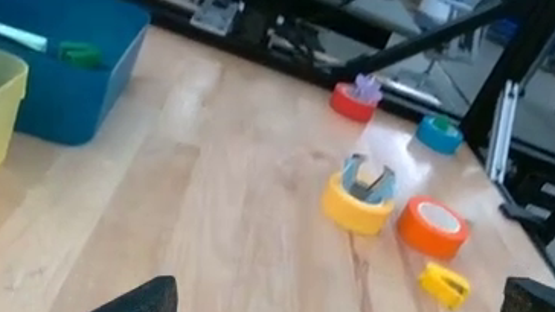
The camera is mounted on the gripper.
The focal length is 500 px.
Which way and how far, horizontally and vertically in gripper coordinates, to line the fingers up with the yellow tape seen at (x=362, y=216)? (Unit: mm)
50 millimetres right, 96 millimetres down
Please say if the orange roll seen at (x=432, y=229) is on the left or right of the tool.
Right
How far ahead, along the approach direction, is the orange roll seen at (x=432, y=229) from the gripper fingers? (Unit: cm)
30.5 centimetres
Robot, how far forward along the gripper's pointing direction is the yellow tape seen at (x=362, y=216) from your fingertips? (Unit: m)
0.295 metres
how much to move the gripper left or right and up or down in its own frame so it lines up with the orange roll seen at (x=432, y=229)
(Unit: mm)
114 millimetres right, 111 millimetres down
